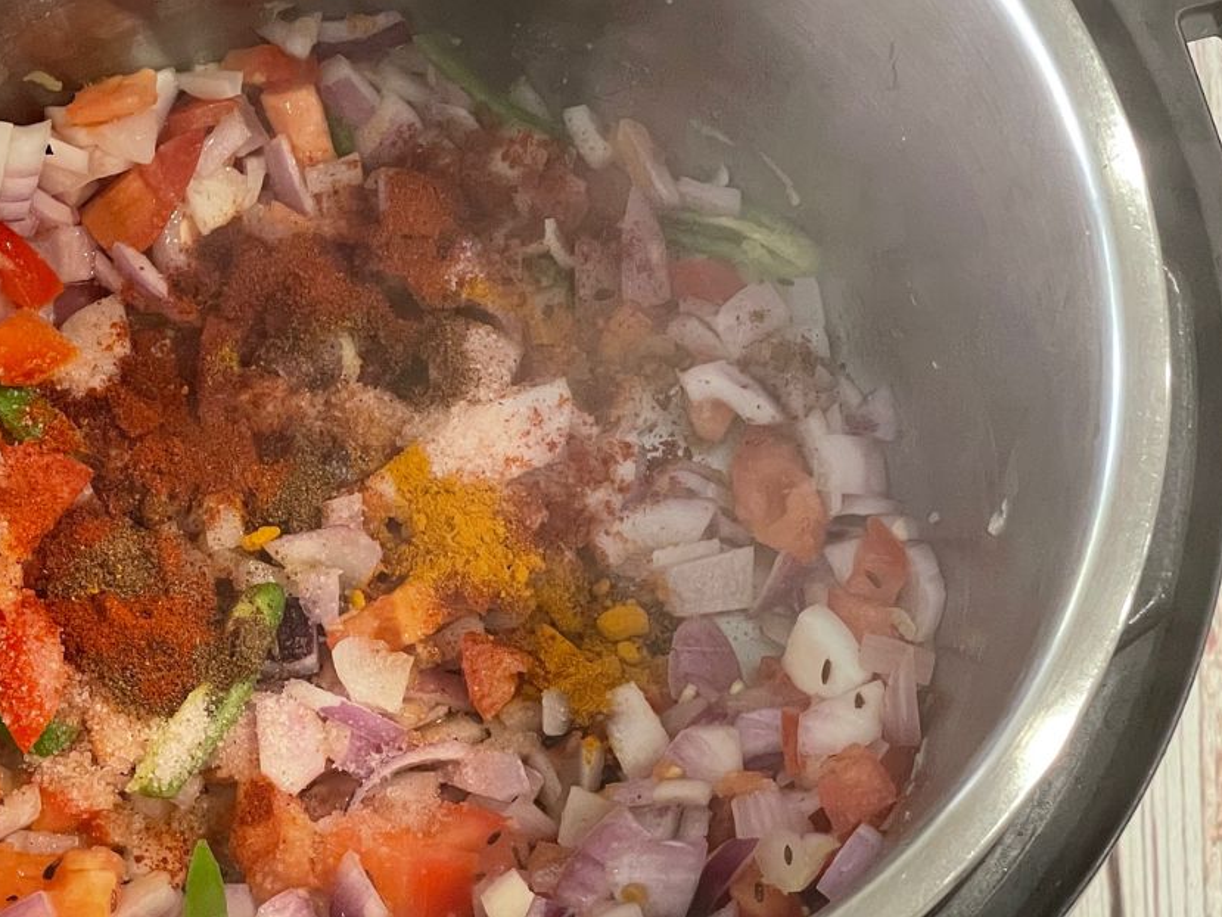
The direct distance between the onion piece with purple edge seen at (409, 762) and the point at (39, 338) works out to 105 millimeters.
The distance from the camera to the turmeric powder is 434 millimeters.
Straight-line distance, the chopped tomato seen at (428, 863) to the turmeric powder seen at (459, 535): 60 millimeters.
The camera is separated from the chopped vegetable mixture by 440 millimeters.
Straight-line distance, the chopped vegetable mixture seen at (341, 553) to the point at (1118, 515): 143 millimeters.
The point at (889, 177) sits 430 millimeters from the camera.
